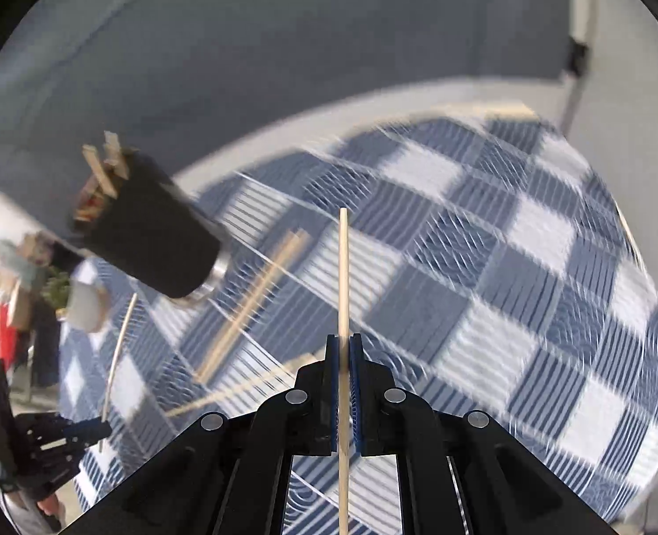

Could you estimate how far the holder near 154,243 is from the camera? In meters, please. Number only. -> 0.203
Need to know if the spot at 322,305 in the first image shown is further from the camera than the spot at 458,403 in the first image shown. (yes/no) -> Yes.
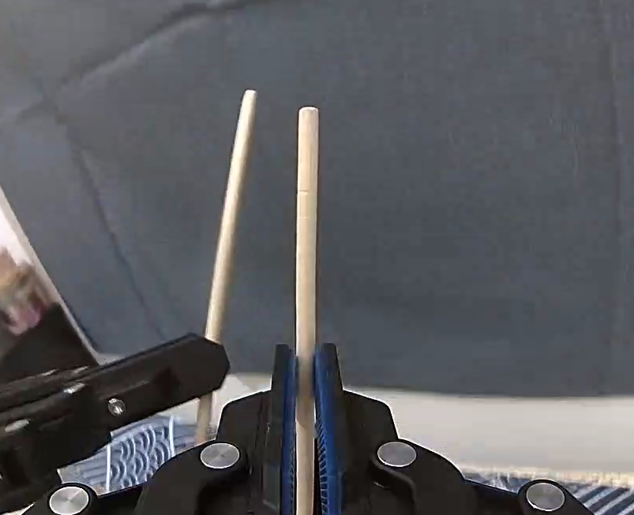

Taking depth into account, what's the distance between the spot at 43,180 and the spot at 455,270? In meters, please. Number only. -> 0.382
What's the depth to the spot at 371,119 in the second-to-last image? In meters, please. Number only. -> 0.338
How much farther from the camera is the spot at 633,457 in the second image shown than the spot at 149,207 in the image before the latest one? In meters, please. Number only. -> 0.077
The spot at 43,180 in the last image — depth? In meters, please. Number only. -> 0.416
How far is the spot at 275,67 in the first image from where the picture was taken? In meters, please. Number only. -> 0.288
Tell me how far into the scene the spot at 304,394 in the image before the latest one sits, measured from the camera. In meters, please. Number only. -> 0.079
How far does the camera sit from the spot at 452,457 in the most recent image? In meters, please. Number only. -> 0.322
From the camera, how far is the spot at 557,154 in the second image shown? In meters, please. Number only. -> 0.222
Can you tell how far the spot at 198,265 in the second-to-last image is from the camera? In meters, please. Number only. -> 0.258
